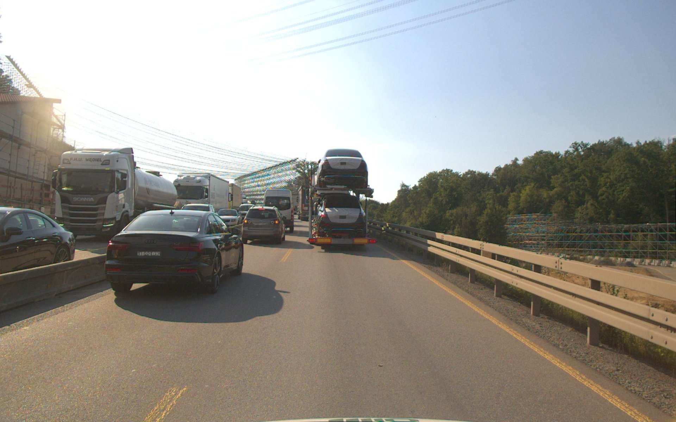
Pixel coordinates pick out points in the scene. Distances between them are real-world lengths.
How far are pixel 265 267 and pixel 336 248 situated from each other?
7197 millimetres

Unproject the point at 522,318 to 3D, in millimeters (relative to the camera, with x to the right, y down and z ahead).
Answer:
(2652, 1569, 8432)

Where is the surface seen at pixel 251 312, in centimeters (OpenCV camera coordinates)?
(-138, 149, 846)

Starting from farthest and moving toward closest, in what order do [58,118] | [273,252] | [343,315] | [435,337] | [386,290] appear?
[58,118], [273,252], [386,290], [343,315], [435,337]

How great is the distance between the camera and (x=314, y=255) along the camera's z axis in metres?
19.3

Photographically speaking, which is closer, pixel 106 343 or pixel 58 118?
pixel 106 343

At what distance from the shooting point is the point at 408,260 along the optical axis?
57.5ft

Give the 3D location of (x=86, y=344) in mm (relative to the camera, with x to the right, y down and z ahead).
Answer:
(-2851, 1447, 6306)

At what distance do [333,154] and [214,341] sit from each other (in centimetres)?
1492

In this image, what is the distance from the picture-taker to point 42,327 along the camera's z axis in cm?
739

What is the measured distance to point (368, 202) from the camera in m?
24.5

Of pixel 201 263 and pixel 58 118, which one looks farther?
pixel 58 118

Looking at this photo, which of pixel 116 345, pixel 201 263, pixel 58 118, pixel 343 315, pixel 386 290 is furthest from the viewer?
pixel 58 118

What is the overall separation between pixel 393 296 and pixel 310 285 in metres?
2.06

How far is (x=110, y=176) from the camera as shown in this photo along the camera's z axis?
2515cm

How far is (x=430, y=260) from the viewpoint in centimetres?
1790

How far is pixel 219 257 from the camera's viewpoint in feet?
34.5

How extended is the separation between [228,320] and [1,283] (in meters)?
3.24

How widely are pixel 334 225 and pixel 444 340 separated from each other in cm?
1403

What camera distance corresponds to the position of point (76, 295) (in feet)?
31.8

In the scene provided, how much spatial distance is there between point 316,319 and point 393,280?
4777mm

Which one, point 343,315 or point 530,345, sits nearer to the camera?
point 530,345

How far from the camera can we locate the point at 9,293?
8276 millimetres
